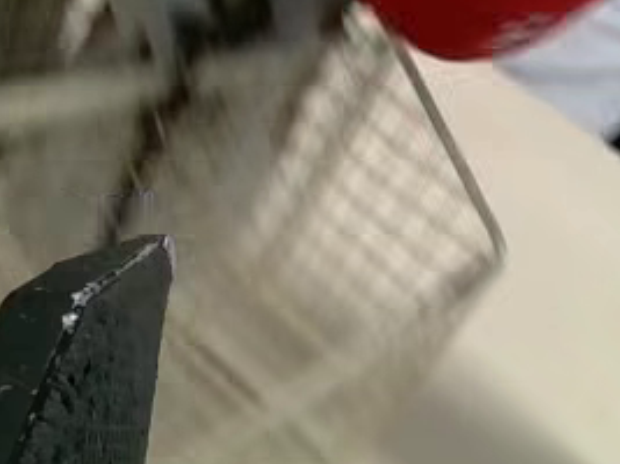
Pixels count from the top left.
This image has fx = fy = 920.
point (x=291, y=45) range from camera: 23.4 cm
depth reading for point (x=502, y=29): 18.1 cm
distant one of point (x=214, y=423), point (x=54, y=402): point (x=214, y=423)
farthest of point (x=121, y=17) and point (x=342, y=105): point (x=342, y=105)
